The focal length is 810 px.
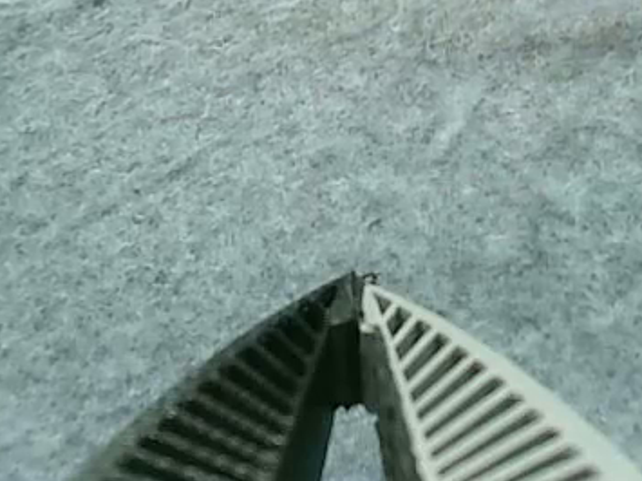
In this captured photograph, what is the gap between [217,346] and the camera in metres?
0.167

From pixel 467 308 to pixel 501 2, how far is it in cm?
6.9

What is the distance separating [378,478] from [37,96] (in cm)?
11.2

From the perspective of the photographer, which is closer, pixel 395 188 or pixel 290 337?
pixel 290 337

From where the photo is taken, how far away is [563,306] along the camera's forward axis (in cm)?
15.7

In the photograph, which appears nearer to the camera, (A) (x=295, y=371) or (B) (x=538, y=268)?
(A) (x=295, y=371)

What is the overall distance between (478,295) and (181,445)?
0.079 meters

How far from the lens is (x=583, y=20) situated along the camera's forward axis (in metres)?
0.171

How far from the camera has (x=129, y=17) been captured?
19.2 cm

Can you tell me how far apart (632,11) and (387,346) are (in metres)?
0.103

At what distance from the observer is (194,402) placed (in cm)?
10.4

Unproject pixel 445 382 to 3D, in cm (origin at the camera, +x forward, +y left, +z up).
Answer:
(10.6, -1.6, -1.8)

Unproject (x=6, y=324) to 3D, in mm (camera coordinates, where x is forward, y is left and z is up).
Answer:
(177, 63, -17)

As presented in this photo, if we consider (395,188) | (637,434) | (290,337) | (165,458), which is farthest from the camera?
(395,188)

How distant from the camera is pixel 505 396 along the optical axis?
0.334ft

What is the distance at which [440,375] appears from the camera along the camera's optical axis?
0.353 feet

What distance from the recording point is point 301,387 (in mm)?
109

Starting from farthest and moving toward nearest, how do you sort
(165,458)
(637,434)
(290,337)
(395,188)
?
(395,188) > (637,434) > (290,337) > (165,458)

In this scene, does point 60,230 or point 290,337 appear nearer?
point 290,337

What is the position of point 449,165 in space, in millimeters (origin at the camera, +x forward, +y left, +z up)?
(168, -27, 16)

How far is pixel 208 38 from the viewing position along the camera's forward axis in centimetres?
18.7

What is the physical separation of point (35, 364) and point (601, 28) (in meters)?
0.137

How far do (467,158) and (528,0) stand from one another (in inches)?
1.58
